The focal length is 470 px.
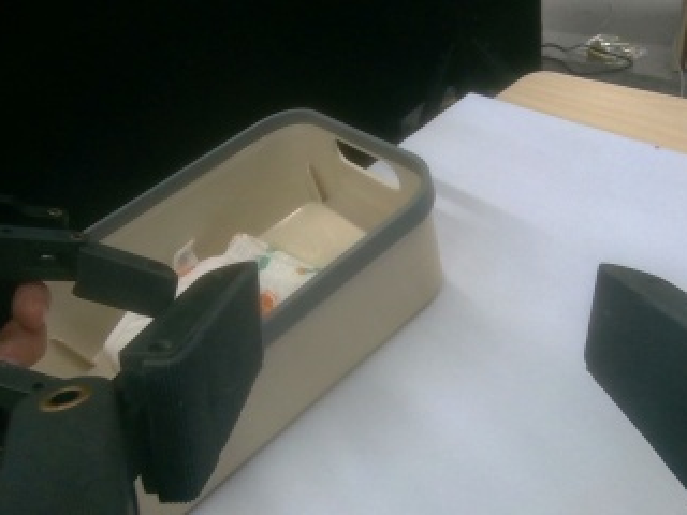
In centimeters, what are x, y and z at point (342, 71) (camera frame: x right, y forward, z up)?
(-0.1, 124.5, 49.5)

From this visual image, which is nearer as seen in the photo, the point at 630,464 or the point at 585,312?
the point at 630,464

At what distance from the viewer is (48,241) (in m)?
0.191

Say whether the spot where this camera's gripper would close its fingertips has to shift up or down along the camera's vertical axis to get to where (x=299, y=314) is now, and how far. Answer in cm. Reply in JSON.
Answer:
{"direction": "down", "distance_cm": 2.2}

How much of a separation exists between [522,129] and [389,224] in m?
0.237

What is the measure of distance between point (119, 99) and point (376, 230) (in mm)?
904

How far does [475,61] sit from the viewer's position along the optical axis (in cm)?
138.9

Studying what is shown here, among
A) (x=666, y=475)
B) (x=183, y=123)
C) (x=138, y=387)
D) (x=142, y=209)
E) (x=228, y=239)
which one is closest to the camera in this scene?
(x=138, y=387)

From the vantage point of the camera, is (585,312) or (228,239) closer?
(585,312)

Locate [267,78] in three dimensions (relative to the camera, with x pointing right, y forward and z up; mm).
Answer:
(-180, 1130, 429)

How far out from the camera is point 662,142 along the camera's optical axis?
0.370 meters

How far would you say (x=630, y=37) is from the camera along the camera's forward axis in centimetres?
167.2

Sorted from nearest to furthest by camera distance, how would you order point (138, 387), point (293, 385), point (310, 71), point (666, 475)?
point (138, 387), point (666, 475), point (293, 385), point (310, 71)

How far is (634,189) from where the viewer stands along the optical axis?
320 millimetres

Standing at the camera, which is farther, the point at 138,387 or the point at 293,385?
the point at 293,385

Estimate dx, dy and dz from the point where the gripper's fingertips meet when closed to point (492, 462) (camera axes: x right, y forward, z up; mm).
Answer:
(58, 120, -98)

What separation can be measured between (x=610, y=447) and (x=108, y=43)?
1.017m

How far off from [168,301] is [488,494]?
6.92 inches

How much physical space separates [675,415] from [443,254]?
27.0cm

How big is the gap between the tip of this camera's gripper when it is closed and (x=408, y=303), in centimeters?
18.9

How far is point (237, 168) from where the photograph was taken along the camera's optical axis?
1.274 feet

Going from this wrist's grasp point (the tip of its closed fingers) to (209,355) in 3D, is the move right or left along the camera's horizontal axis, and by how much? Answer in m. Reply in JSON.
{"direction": "left", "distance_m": 0.035}

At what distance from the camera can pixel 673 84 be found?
4.634 feet

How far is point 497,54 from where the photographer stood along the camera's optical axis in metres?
1.348

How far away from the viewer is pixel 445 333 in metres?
0.293

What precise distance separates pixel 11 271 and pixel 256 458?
0.164 m

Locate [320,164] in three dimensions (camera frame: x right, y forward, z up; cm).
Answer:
(-1.8, 39.7, 7.9)
